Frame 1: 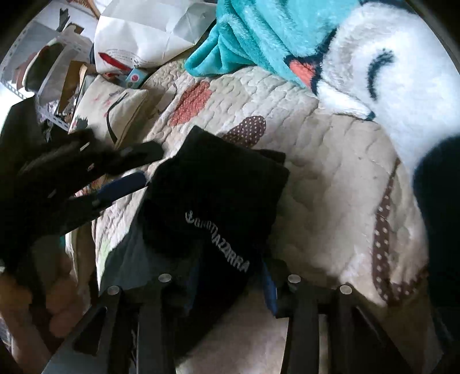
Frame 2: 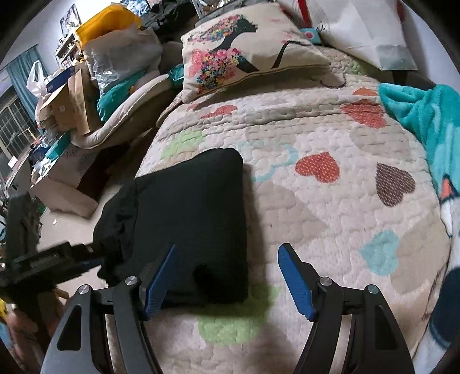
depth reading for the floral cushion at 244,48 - 302mm.
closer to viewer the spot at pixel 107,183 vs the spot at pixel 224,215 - The spot at pixel 224,215.
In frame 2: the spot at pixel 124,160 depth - 1181mm.
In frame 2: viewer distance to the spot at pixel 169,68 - 653mm.
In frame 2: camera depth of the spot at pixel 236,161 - 229mm.
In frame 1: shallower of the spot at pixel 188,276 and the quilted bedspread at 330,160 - The spot at pixel 188,276.
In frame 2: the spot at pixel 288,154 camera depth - 252mm.
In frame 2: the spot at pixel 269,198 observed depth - 221mm.
